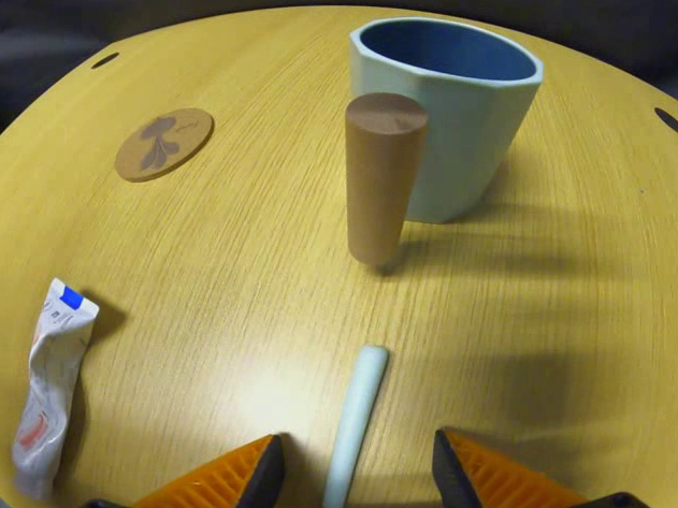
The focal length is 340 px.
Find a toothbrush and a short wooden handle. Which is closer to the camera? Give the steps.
Toothbrush: at (369, 369), depth: about 15.0 cm
Short wooden handle: at (387, 117), depth: about 7.8 cm
Compare the depths: 7.8 < 15.0
Closer to the camera: short wooden handle
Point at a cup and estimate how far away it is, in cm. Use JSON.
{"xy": [435, 61], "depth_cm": 13.1}
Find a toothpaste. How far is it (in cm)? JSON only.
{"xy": [68, 310], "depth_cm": 13.6}
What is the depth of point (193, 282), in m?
0.171
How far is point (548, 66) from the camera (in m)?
0.246
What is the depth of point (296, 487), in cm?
13.9
